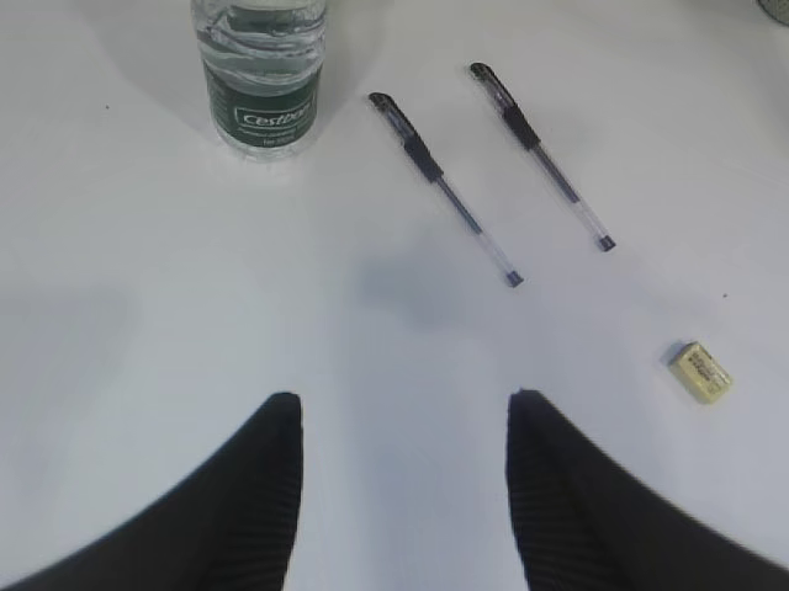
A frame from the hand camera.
### Which direction and how far sideways to align the fingertips with the yellow eraser?
right: 17.7cm

### Find the gripper displacement, left-right and up-down in the camera view, that aligns it with the bottle seen at (261,46).
left: 6.1cm, then up: 7.1cm

### What distance along the pointing axis separates the jaws from the yellow eraser?
~22.5cm

### what is distance of the bottle seen at (261,46) to the camera
~26.3cm

